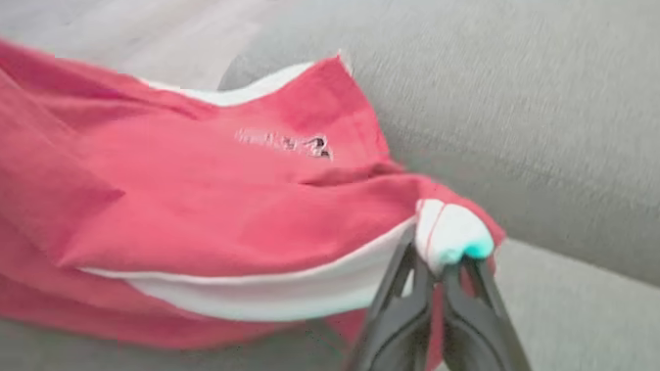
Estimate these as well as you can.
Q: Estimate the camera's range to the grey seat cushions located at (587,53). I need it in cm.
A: 39.2 cm.
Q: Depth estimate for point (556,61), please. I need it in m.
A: 0.383 m.
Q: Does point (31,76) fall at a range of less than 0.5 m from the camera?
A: Yes.
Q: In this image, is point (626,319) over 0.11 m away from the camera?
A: Yes.
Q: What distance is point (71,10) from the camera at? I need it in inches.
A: 47.1 in.
